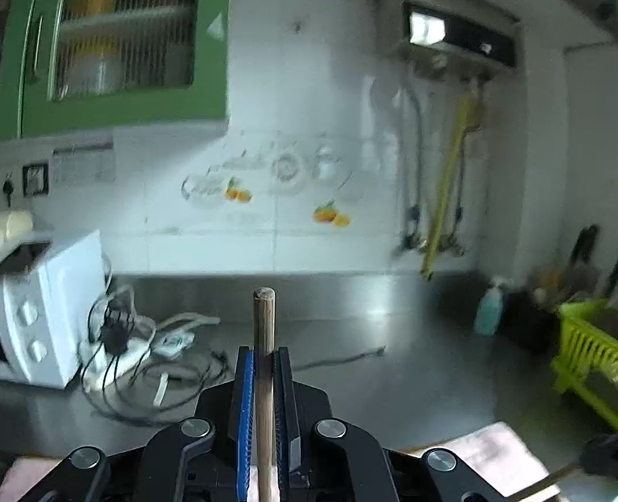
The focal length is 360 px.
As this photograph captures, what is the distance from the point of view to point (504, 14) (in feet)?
2.27

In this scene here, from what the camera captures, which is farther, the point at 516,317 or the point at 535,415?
the point at 516,317

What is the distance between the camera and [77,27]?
1.423 feet

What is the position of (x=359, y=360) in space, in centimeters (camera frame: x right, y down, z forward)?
(11.6, 24.2, 77.0)

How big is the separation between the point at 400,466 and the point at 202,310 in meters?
0.89

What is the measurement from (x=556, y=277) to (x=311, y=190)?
78.2 cm

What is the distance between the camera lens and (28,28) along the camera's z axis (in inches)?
15.03

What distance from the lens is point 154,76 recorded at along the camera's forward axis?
0.55 metres

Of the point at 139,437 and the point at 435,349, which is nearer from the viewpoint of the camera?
the point at 139,437

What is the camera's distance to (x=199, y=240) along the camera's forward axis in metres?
0.87

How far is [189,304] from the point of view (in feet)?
2.90

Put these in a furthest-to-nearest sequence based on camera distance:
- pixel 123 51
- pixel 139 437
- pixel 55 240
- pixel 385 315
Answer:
1. pixel 385 315
2. pixel 55 240
3. pixel 123 51
4. pixel 139 437

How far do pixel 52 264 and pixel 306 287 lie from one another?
627 millimetres

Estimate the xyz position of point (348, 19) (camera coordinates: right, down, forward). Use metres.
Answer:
(0.121, -0.610, 0.800)

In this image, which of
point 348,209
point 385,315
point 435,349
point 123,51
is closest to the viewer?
point 123,51

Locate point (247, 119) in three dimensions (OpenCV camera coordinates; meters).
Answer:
(-0.143, -0.323, 0.823)

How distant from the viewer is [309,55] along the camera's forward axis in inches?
31.89

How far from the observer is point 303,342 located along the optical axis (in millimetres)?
830

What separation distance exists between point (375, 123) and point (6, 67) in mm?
855

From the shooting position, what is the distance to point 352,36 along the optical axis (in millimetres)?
815

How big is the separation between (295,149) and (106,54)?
503 mm

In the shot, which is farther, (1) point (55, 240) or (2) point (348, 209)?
(2) point (348, 209)

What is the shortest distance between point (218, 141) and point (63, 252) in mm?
449
